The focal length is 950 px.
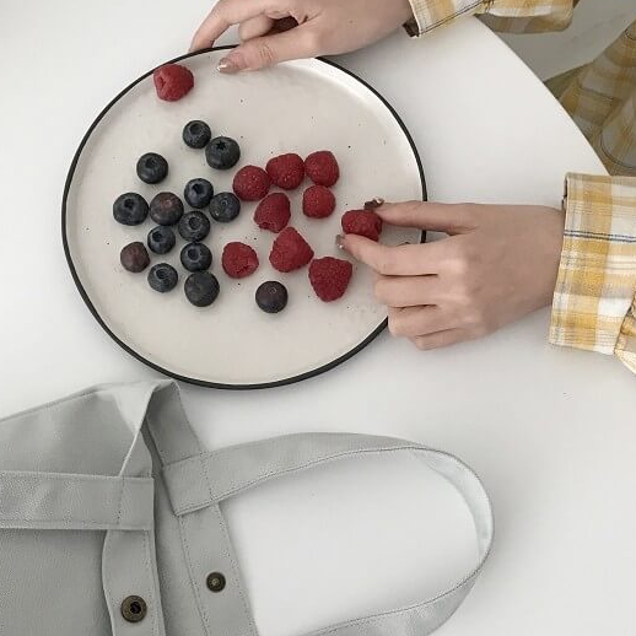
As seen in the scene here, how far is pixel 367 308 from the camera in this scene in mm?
717

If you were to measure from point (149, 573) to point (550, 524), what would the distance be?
283 mm

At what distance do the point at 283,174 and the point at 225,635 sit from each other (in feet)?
1.11

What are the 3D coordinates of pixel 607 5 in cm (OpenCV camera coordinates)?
(47, -51, 162)

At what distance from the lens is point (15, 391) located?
687mm

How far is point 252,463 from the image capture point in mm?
657

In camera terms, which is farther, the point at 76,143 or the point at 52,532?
the point at 76,143

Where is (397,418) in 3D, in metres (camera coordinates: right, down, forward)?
(0.06, 0.07, 0.70)

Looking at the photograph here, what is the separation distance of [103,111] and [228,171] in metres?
0.11

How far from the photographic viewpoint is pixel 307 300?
716 mm

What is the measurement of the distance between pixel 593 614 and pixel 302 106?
0.44 metres

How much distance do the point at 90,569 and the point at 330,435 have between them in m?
0.18

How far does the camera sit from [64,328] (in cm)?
70

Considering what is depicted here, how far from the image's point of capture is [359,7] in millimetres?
768

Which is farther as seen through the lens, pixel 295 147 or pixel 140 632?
pixel 295 147

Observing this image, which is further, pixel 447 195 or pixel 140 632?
pixel 447 195

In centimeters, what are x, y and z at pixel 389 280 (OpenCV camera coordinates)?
(5, -3, 70)

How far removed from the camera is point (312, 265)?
0.71m

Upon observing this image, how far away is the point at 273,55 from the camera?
2.48 ft

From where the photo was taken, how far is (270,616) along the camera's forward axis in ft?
2.11

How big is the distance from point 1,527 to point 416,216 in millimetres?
364
